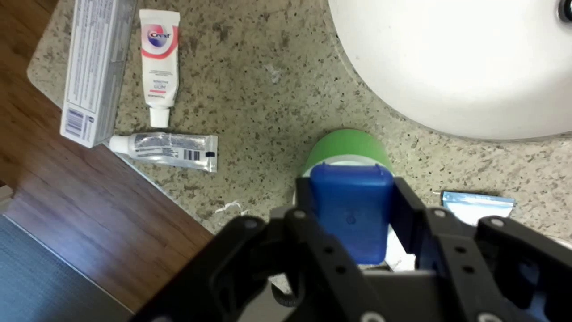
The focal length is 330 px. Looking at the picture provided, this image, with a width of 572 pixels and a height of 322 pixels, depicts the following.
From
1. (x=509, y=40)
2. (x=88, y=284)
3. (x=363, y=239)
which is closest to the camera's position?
(x=363, y=239)

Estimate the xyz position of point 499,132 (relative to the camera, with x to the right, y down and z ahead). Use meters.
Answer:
(0.196, -0.027, 0.306)

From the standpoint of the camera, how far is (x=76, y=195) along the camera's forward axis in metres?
1.429

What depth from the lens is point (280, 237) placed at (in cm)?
11.9

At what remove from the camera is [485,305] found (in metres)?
0.074

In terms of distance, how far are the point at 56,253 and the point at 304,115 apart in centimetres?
176.4

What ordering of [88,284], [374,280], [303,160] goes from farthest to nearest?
[88,284] → [303,160] → [374,280]

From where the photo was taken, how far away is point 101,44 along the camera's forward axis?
270 millimetres

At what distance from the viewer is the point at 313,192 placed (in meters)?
0.158

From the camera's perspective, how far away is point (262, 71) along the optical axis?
28.7 cm

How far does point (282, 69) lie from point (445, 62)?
0.656 ft

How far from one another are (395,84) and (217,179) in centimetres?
19.0

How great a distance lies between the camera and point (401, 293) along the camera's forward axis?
0.088m

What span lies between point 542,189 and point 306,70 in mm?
227

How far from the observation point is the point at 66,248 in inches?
60.86

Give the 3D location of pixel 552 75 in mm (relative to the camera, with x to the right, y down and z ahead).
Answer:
(294, -96, 367)

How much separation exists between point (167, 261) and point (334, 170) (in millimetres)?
1523

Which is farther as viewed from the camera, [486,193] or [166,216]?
[166,216]

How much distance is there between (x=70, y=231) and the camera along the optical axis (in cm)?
150.3

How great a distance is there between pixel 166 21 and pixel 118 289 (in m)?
1.677

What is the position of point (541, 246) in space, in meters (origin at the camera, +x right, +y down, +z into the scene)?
(0.081, 0.027, 0.105)

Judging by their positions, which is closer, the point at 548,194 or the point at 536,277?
the point at 536,277
